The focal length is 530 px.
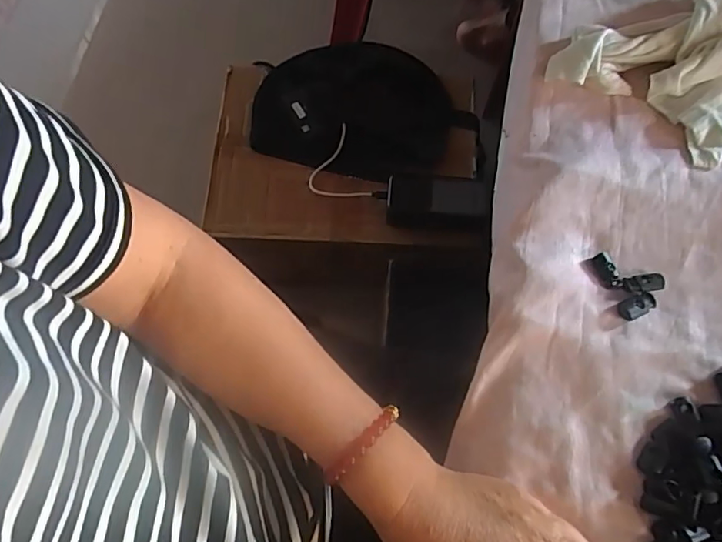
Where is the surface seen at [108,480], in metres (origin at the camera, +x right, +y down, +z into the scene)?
(-0.122, 0.101, 0.255)

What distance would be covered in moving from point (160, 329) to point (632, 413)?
0.309 metres

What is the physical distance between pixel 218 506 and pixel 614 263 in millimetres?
316

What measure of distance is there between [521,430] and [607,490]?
0.206 feet

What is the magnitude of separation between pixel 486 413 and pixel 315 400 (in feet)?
0.429

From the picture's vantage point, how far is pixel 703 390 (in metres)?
0.361

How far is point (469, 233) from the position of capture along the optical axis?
695 mm

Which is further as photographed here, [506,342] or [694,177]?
[694,177]

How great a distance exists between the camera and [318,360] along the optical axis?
1.059ft

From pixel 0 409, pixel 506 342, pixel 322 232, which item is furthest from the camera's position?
pixel 322 232

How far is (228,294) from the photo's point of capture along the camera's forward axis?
315mm

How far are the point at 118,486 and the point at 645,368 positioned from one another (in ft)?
1.104

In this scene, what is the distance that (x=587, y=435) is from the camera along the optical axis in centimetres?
35.4

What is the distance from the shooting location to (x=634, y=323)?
377 mm

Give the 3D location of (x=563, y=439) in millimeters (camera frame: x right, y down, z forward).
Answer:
(134, 112, 349)

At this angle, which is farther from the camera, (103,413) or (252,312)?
(252,312)

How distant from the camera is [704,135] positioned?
1.363 ft

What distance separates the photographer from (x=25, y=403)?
0.199 meters

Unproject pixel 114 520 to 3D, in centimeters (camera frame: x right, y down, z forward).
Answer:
(-12.1, 12.2, 25.8)

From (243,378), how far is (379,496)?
10.3cm

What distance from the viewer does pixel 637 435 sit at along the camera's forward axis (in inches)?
13.91

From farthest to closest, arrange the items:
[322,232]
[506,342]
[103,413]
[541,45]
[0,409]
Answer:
[322,232]
[541,45]
[506,342]
[103,413]
[0,409]

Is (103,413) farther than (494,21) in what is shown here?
No
